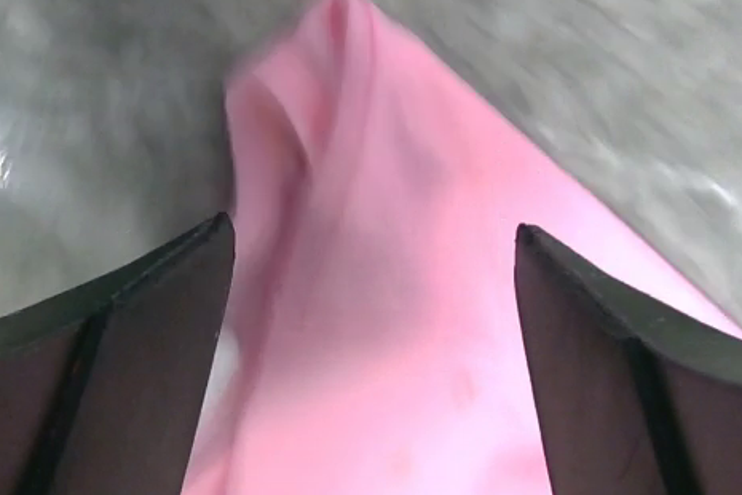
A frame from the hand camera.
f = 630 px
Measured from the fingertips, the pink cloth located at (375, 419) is 0.110 meters away.
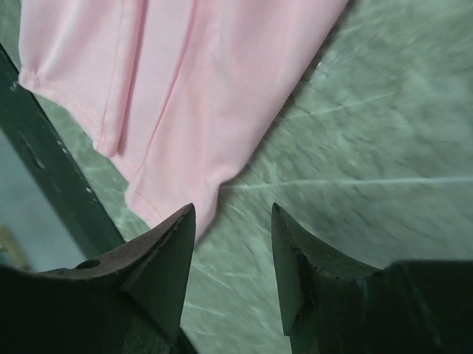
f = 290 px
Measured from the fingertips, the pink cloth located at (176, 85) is 0.103 meters away.
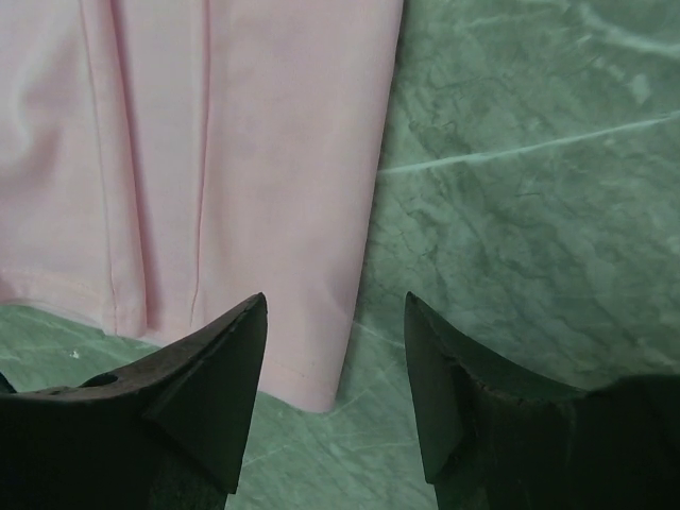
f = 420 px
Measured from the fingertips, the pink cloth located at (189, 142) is 0.101 meters away.
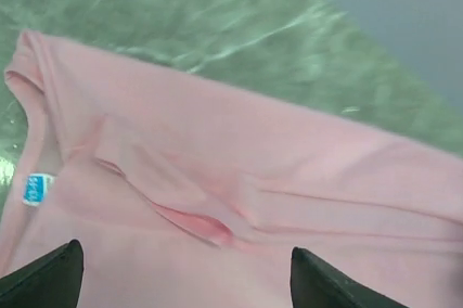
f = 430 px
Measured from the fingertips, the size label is 0.209 meters away.
